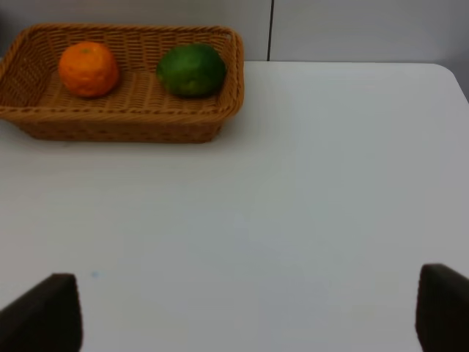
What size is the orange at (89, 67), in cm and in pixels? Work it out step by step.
Real size ~ 7.1 cm
Edges: (89, 42), (89, 97)
Size in the image = 97 - 42 = 55 px
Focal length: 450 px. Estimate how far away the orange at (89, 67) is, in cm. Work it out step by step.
Distance = focal length * real size / size in the image = 450 * 7.1 / 55 = 58.1 cm
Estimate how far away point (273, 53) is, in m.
0.657
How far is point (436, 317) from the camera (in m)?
0.104
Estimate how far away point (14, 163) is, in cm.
51.6
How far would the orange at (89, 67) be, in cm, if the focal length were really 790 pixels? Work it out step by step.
Distance = focal length * real size / size in the image = 790 * 7.1 / 55 = 102.0 cm
